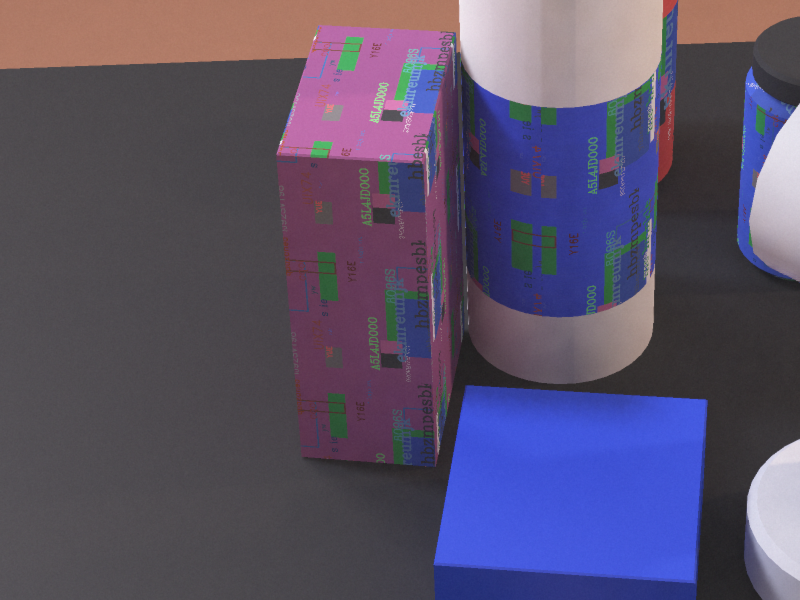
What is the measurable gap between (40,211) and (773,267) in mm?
454

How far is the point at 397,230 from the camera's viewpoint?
1.066 m

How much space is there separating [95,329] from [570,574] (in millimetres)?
318

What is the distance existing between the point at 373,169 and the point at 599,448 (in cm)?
15.1

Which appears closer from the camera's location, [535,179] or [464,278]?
[535,179]

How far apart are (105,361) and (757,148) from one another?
32.3cm

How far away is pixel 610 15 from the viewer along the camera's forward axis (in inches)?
42.04

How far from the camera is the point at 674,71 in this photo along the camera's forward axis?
1.273 meters

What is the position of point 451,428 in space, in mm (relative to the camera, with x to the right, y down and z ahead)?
(23, 58, 1168)

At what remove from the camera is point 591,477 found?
3.477 feet

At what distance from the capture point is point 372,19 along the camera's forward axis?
2.792m

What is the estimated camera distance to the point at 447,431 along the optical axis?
1.167 metres

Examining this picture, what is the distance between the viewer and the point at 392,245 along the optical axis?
1072 millimetres

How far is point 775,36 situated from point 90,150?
373 mm

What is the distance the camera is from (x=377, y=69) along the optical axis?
1096mm

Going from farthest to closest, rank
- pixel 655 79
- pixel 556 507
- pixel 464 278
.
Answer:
pixel 464 278 > pixel 655 79 > pixel 556 507

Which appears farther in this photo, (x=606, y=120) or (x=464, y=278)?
(x=464, y=278)

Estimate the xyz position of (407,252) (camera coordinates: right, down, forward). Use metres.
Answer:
(0.003, -0.020, 1.073)

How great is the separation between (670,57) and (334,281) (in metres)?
0.259

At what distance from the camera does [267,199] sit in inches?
51.57

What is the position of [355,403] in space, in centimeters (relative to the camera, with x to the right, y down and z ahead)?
(-2.0, 4.6, 113.1)

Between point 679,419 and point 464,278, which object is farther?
point 464,278

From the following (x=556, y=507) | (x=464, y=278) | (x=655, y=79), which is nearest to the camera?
(x=556, y=507)
